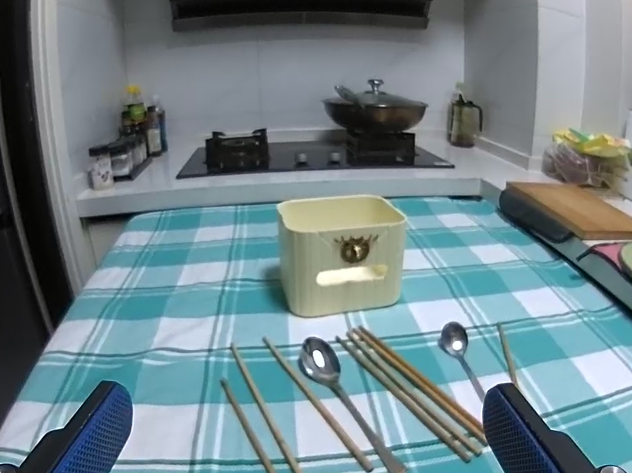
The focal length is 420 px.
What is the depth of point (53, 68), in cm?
74.5
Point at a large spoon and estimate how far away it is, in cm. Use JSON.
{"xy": [317, 361], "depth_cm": 45.1}
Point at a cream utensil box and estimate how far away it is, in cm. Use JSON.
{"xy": [340, 247], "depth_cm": 52.0}
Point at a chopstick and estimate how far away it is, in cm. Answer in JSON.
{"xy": [226, 388], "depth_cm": 43.3}
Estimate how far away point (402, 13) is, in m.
1.221
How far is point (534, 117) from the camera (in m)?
1.033
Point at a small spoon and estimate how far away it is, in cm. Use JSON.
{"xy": [453, 336], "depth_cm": 47.8}
